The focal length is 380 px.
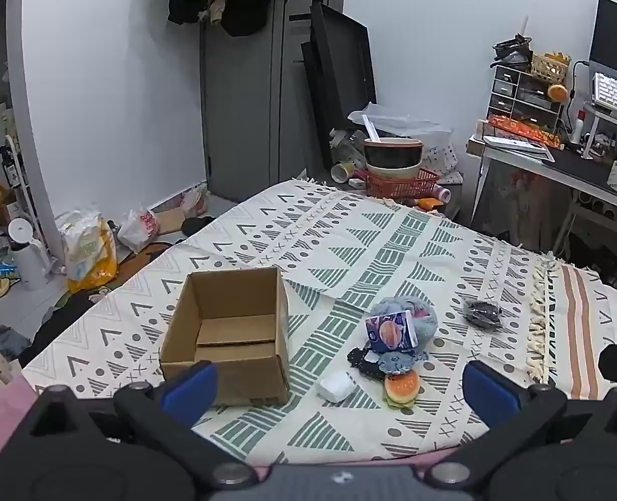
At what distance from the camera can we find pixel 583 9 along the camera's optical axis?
75.0 cm

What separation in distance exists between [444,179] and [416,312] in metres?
0.78

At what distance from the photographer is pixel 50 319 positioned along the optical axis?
108.0cm

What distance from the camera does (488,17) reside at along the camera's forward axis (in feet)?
3.15

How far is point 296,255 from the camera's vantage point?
2.616 ft

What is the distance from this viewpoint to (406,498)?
5.0 cm

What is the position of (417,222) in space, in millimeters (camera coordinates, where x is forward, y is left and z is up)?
(905, -270, 72)

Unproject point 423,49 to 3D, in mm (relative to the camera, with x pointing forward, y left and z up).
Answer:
(1157, -394, 726)

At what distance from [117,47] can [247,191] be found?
3.342 ft

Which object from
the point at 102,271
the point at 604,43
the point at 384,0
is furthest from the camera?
the point at 102,271

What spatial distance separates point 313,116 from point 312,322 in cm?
73.8

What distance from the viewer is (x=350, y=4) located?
1.21 m

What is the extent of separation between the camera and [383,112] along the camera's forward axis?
3.971ft

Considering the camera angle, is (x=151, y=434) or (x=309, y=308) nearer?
(x=151, y=434)

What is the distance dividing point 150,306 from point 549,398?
2.269ft

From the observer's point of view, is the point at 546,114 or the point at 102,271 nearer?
the point at 546,114

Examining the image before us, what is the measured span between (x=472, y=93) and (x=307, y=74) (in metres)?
0.57

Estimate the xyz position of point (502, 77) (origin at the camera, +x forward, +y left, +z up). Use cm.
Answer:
(93.8, -57.4, 54.0)

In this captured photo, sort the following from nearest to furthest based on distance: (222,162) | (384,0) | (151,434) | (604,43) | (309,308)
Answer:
(151,434) < (309,308) < (604,43) < (384,0) < (222,162)

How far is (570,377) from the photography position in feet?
1.56

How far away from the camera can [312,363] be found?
21.64 inches

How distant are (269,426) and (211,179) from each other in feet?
6.00

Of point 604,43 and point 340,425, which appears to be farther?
point 604,43
